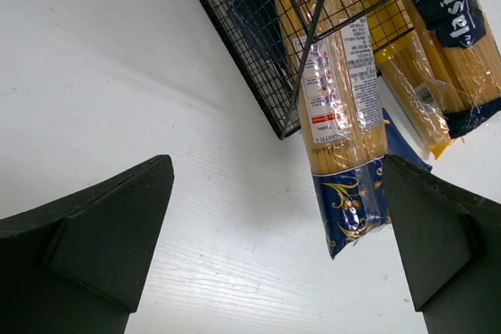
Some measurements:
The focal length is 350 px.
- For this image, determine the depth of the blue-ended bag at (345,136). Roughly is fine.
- 26 centimetres
